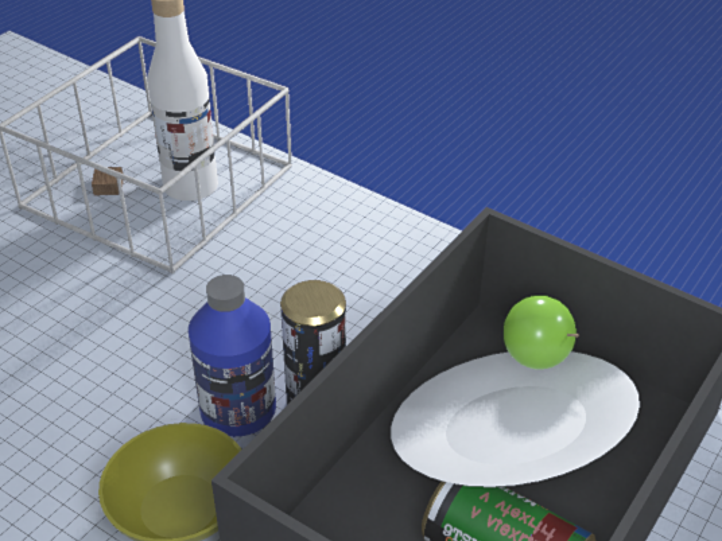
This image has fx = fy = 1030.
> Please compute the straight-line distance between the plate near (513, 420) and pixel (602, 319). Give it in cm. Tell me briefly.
Around 15.4 cm, point to point.
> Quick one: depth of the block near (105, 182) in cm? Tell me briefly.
115.1 cm.
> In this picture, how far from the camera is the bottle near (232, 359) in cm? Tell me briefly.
That's 84.2 cm.
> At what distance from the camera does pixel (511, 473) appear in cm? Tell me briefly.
Roughly 76.8 cm.
